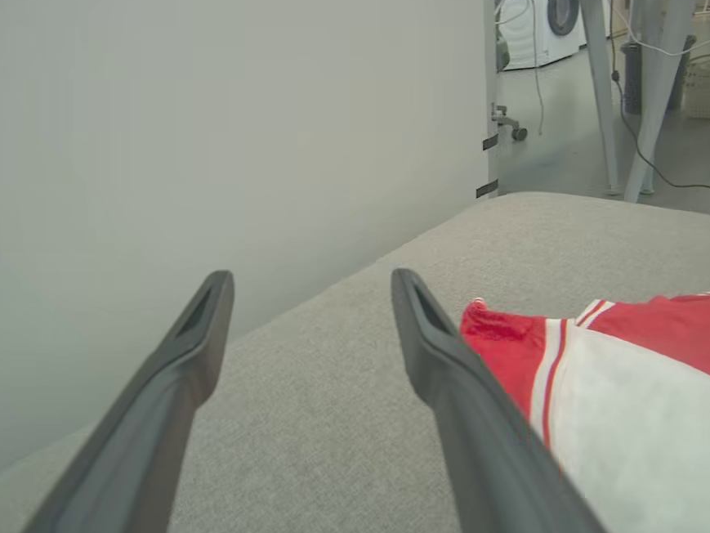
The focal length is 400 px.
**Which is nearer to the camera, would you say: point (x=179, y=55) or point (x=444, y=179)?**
Point (x=179, y=55) is the nearer one.

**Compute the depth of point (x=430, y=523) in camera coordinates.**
I'd say 0.234 m.

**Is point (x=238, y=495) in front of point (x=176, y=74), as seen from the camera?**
Yep

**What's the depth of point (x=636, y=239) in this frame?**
About 0.469 m from the camera.

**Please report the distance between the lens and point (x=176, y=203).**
Roughly 0.522 m.

